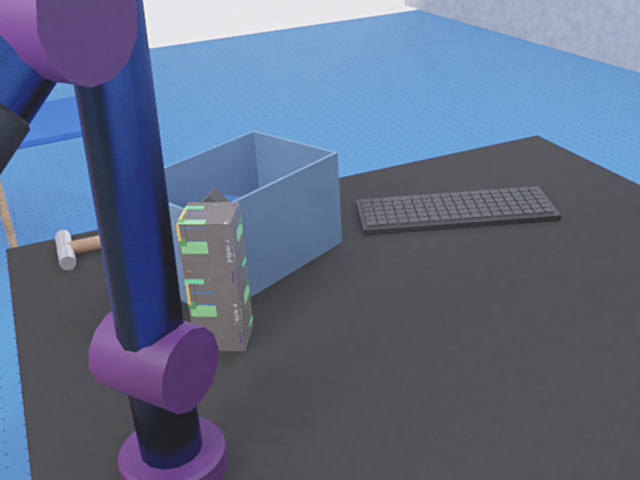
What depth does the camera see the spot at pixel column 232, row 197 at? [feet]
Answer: 4.3 ft
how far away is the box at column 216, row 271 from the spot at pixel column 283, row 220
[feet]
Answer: 0.7 ft
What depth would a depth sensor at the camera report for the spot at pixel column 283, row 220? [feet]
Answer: 4.1 ft
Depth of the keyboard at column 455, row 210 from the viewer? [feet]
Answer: 4.7 ft
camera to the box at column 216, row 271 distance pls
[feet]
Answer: 3.4 ft
